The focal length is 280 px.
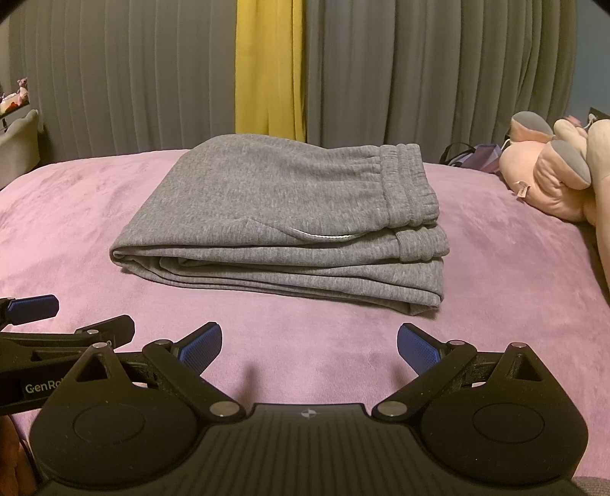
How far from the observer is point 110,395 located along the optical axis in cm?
5.2

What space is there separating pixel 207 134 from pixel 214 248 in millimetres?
1126

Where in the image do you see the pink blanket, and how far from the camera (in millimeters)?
(496, 298), 259 millimeters

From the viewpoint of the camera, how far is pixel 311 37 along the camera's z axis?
892 mm

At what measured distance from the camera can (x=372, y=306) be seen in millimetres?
257

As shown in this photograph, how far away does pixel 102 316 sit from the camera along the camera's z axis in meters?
0.23

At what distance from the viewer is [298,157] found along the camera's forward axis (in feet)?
1.11

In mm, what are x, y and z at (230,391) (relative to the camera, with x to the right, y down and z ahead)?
(-58, 96, 190)

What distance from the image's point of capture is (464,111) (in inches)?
42.44

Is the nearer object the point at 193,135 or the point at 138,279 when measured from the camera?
the point at 138,279

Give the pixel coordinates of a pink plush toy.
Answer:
[549,172]

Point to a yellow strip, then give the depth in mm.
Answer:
(271, 69), 969 mm

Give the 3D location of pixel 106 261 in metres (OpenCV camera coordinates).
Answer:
(-0.243, 0.000, 0.279)

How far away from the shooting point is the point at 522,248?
333 millimetres

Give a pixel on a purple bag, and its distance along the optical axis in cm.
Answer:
[480, 157], 91.3 cm

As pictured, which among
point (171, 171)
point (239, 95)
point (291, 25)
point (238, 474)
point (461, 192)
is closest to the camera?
point (238, 474)

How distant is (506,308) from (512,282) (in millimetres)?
51

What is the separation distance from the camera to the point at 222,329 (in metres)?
0.23

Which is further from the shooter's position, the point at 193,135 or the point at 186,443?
the point at 193,135

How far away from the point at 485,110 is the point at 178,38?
1.45m

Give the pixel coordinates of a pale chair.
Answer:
(19, 141)

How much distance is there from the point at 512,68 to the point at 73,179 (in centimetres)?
176.2
